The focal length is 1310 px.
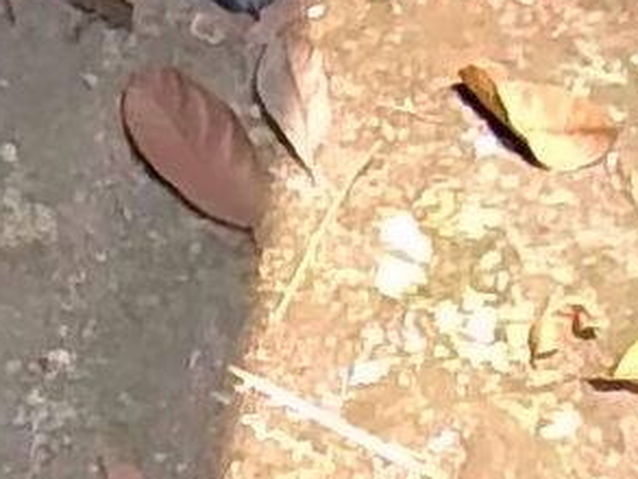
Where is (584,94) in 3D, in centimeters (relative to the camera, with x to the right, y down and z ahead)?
(19.2, -10.5, 96.5)

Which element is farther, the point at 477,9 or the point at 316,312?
the point at 477,9

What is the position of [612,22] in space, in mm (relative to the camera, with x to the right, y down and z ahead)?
(223, -165, 1012)

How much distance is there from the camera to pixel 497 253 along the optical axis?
879mm

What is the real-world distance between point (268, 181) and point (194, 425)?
0.184m

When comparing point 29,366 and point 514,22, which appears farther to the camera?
point 514,22

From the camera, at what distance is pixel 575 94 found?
963 millimetres

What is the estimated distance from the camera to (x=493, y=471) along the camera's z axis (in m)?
0.796

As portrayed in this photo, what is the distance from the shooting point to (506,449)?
80.4cm

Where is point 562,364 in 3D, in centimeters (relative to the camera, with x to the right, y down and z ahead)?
(15.2, 7.8, 83.7)

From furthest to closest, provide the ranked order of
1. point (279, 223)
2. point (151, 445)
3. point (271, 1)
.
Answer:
point (271, 1)
point (279, 223)
point (151, 445)

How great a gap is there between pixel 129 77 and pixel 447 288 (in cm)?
26.9

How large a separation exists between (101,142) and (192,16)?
0.432ft

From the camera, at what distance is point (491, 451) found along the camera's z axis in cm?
80.2

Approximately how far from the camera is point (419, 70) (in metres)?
0.965

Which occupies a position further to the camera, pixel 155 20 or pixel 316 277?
pixel 155 20

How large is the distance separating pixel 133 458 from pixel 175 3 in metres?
0.359

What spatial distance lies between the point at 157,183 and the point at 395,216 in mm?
162

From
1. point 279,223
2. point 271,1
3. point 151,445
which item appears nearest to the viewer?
point 151,445

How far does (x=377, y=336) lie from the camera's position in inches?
32.90

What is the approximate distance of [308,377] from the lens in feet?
2.681

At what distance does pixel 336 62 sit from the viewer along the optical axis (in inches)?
37.77

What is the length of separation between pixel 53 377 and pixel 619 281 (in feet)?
1.219
